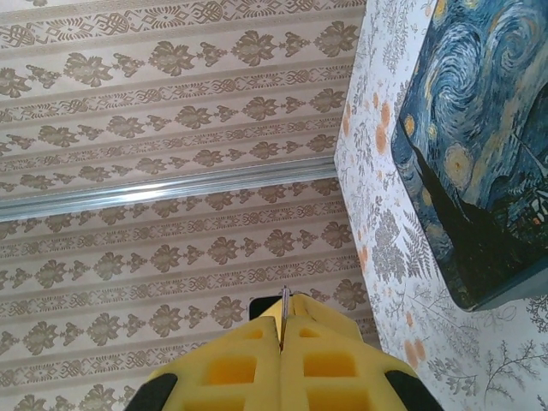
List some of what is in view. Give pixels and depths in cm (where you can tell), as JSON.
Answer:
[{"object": "patterned wall", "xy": [171, 111], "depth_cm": 64.7}, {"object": "key", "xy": [284, 301]}]

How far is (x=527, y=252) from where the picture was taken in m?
0.129

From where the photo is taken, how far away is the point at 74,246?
0.808 meters

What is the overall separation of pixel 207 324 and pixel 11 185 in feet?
1.847

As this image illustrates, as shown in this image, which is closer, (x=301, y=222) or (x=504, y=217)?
(x=504, y=217)

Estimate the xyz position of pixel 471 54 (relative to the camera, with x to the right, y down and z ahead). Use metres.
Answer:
(0.085, -0.066, 0.144)

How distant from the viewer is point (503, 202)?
13.9cm

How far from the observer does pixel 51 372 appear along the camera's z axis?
27.01 inches

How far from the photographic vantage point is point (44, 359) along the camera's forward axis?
2.289ft

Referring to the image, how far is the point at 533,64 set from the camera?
0.374 ft

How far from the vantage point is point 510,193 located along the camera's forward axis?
133 millimetres

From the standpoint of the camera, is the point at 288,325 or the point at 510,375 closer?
the point at 288,325

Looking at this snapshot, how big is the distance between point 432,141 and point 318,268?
606mm

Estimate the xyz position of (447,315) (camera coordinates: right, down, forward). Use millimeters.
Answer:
(180, 116, 350)

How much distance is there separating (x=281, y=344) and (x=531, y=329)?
24.5 cm

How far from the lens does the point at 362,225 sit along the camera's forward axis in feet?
2.037

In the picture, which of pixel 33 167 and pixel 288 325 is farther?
pixel 33 167

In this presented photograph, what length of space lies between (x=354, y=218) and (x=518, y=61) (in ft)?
1.864
